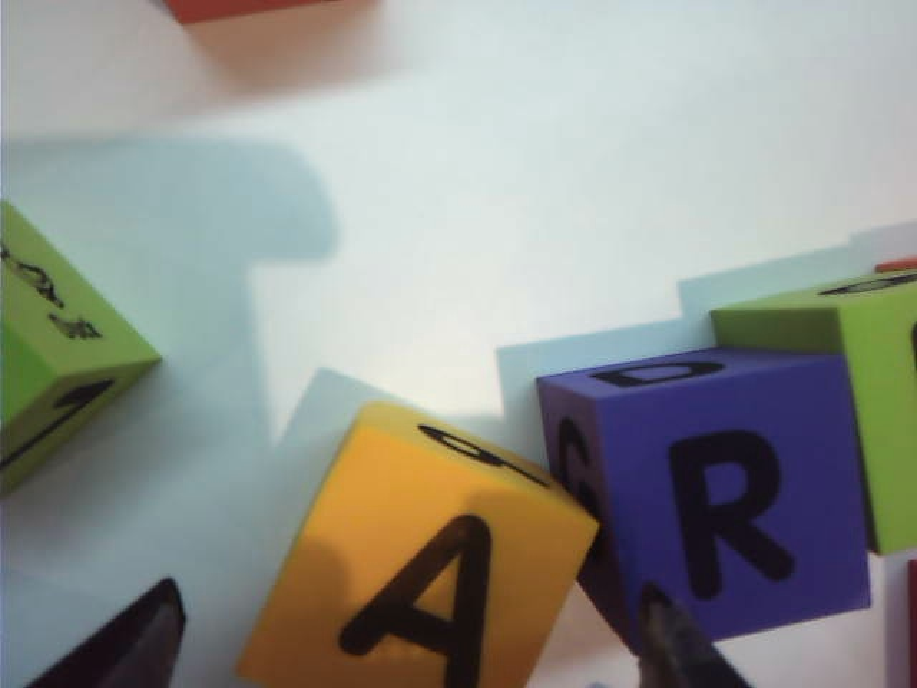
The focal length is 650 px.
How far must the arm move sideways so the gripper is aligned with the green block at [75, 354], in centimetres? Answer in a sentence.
The side offset from the fingertips to the green block at [75, 354] works out to 6.4 centimetres to the left.
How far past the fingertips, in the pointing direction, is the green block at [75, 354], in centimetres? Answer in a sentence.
In the gripper's forward direction, the gap from the tips to the green block at [75, 354] measures 3.9 centimetres.
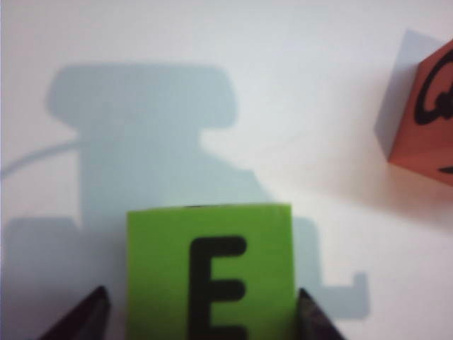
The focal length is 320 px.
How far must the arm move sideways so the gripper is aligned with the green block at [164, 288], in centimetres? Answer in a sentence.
The side offset from the fingertips to the green block at [164, 288] works out to 1.0 centimetres to the left.
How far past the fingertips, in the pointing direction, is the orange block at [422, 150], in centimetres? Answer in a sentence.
In the gripper's forward direction, the gap from the tips to the orange block at [422, 150] measures 4.8 centimetres.
